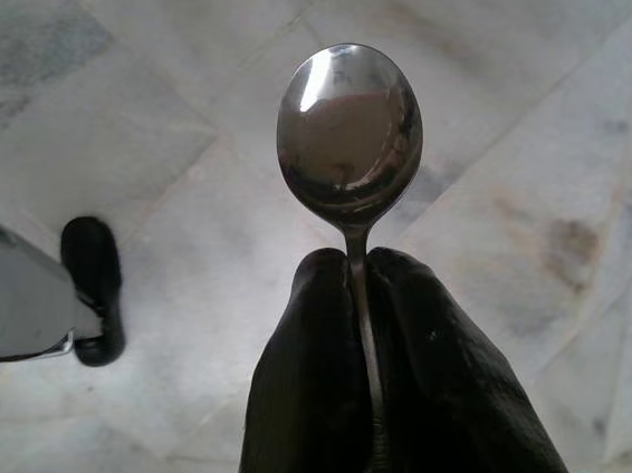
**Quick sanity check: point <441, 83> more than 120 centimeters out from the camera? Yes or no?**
No

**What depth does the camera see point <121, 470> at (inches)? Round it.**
Around 25 inches

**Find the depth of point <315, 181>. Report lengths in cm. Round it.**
Around 11 centimeters

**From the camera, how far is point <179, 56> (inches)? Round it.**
Around 24 inches

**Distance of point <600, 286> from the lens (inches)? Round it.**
Around 28 inches

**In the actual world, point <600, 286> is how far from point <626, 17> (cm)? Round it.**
Around 42 centimeters

